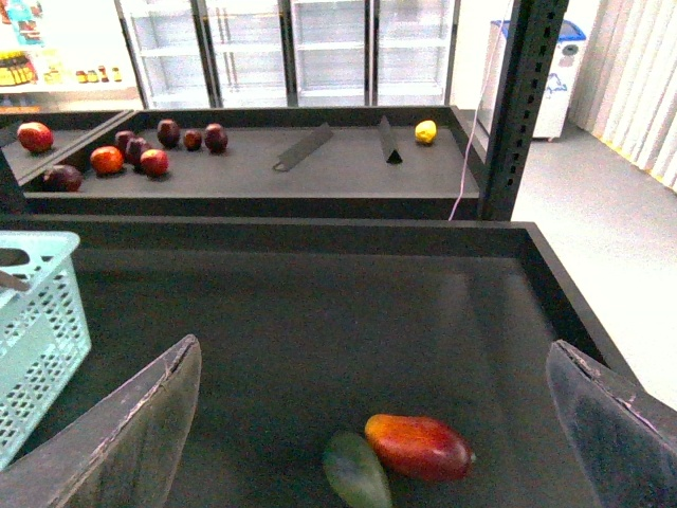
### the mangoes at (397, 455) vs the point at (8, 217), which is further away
The point at (8, 217)

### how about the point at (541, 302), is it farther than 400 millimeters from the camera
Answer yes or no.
Yes

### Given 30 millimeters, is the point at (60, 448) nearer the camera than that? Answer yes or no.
No

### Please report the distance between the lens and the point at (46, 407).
544 millimeters

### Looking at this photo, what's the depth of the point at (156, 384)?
79 millimeters

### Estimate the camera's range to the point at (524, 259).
820 millimeters

